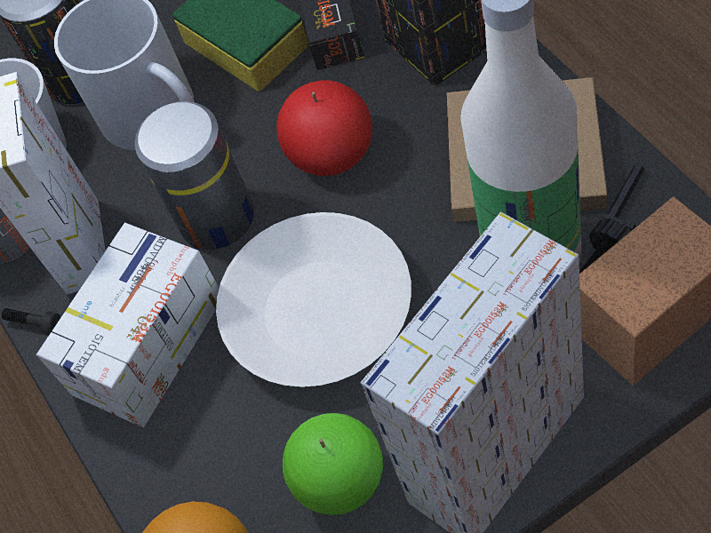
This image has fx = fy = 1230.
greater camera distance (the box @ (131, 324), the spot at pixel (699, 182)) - The spot at pixel (699, 182)
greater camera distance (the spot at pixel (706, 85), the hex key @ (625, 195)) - The spot at pixel (706, 85)
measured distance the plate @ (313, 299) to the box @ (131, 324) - 149 millimetres
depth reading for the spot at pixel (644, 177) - 985 millimetres
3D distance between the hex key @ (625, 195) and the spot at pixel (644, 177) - 29 millimetres
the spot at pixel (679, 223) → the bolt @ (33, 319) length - 515 millimetres
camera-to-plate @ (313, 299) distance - 976 millimetres
